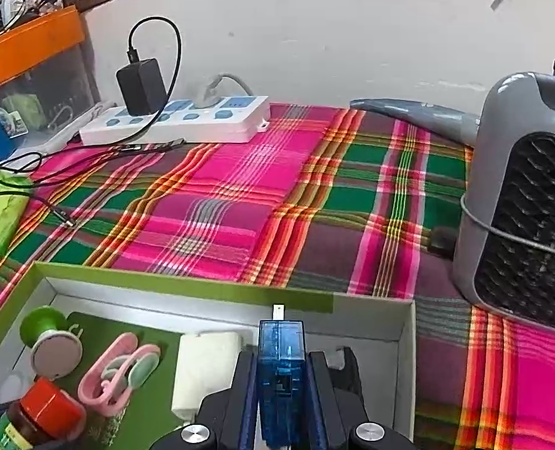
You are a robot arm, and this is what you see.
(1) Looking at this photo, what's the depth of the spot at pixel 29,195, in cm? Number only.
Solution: 34.0
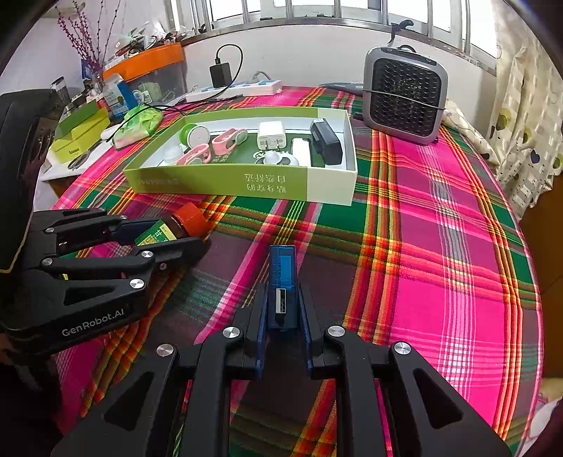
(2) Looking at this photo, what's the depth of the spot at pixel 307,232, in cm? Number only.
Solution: 15.9
